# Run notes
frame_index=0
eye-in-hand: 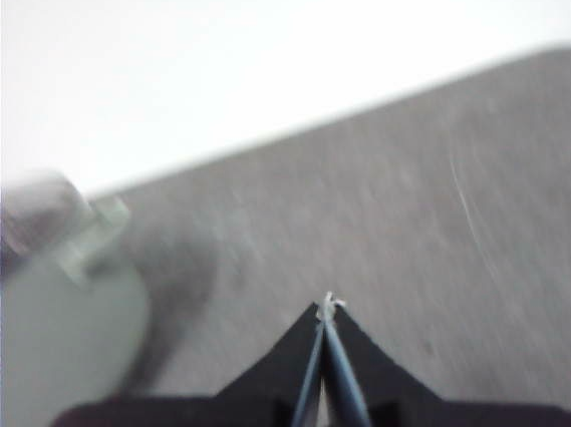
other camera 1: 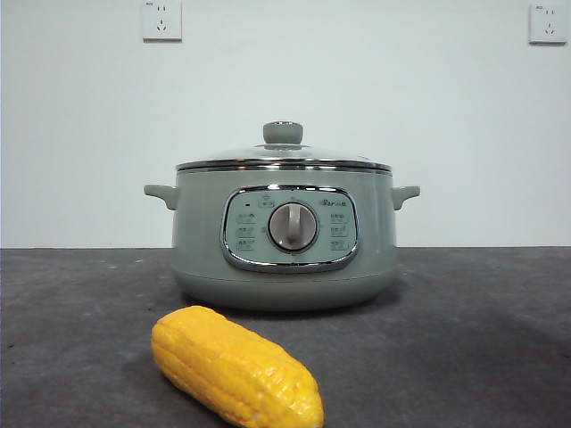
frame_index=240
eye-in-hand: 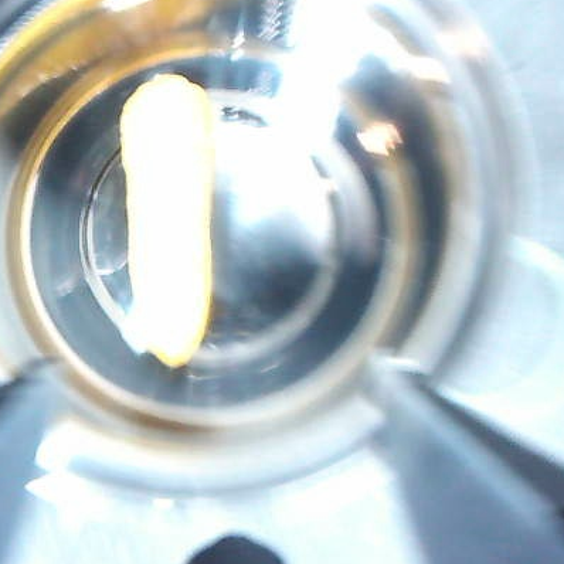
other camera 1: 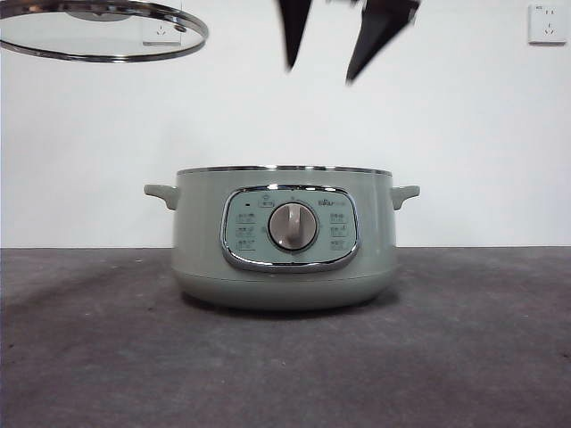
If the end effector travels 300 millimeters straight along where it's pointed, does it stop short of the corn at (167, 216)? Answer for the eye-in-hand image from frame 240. no
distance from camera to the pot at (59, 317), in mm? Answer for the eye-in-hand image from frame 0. 299 millimeters
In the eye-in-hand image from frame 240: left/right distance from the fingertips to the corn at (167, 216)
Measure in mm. 28 millimeters left
